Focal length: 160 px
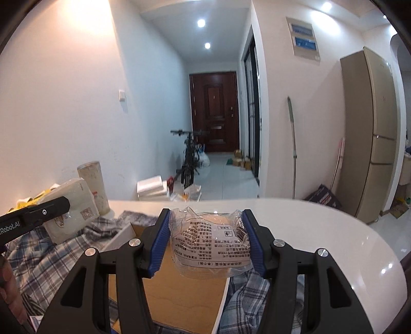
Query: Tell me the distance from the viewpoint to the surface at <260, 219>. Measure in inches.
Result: 15.3 in
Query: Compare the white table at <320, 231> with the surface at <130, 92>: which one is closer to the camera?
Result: the white table at <320, 231>
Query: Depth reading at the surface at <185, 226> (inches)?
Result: 3.9 in
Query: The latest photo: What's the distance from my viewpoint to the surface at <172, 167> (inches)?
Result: 97.7 in
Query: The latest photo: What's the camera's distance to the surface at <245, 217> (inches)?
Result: 4.0 in
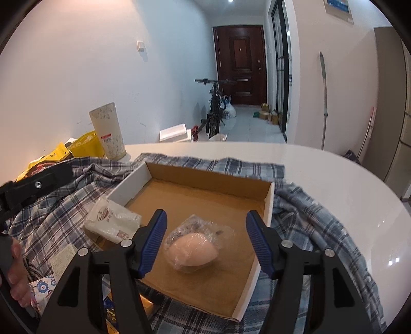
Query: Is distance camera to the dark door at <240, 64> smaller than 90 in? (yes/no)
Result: no
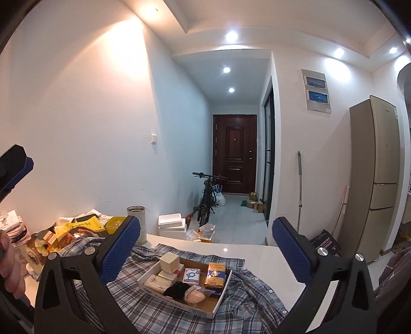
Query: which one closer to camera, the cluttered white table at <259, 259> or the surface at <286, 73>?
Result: the cluttered white table at <259, 259>
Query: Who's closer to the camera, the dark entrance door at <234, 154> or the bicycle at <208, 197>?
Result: the bicycle
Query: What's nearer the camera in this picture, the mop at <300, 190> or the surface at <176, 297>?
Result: the surface at <176, 297>
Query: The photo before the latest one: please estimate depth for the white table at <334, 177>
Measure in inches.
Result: 10.5 in
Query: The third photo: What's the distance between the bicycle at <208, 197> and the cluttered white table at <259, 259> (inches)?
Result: 83.7 in
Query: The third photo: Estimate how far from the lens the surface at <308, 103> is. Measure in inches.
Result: 50.2 in
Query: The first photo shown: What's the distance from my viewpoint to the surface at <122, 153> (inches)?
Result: 47.2 in
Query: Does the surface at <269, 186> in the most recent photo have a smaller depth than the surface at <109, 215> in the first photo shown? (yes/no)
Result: no
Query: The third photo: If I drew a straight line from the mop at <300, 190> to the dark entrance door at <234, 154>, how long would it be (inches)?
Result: 112.8 in
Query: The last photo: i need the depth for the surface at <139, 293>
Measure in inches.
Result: 13.0 in
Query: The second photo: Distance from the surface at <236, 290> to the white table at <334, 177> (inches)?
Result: 12.2 in
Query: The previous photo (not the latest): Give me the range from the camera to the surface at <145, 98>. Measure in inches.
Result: 44.8 in
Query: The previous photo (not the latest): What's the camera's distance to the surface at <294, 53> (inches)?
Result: 36.4 in
